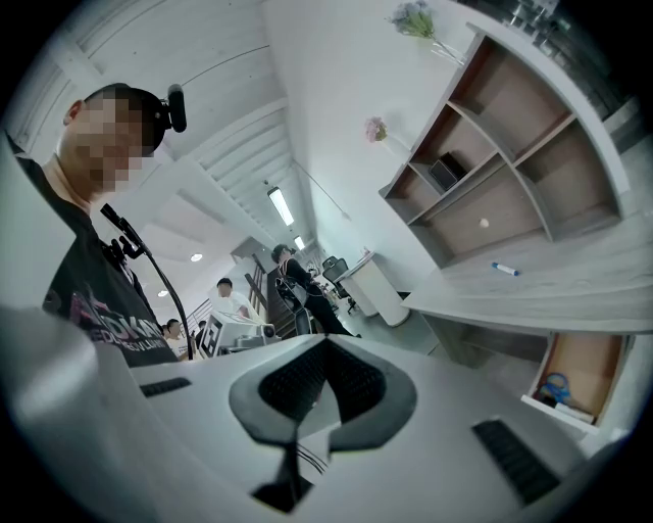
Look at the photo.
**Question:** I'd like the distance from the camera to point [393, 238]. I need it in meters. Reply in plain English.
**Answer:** I'd say 1.27 meters.

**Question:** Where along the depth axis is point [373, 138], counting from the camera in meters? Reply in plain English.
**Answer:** I'd estimate 0.57 meters.

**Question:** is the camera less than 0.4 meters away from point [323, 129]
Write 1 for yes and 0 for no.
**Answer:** 0

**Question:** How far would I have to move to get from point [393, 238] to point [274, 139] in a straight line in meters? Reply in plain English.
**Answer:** I get 1.73 meters.

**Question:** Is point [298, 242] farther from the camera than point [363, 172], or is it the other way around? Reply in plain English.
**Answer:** I'd go with point [298, 242].

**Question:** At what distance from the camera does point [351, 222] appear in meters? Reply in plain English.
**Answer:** Estimated at 1.79 meters.

